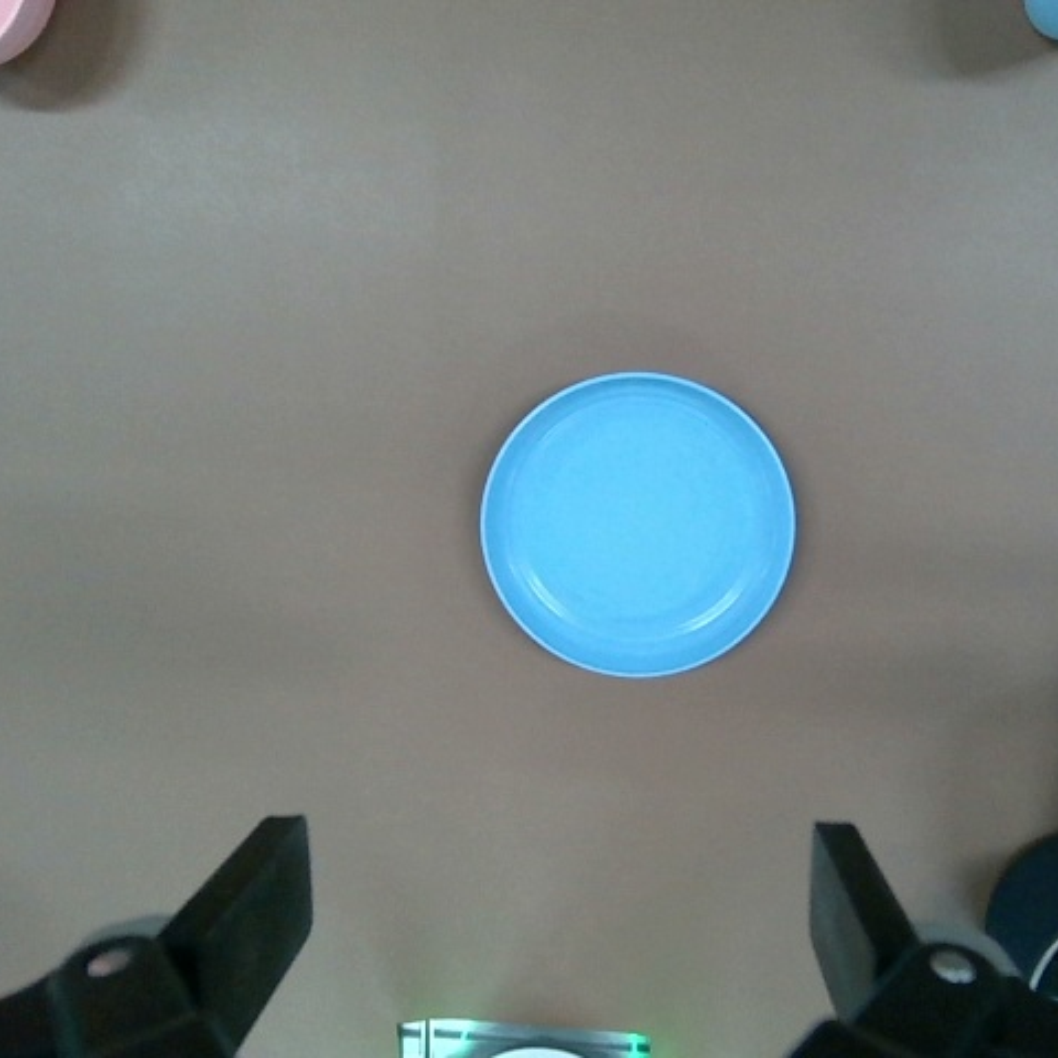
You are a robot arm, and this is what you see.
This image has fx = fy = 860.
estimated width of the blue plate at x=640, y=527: 204 mm
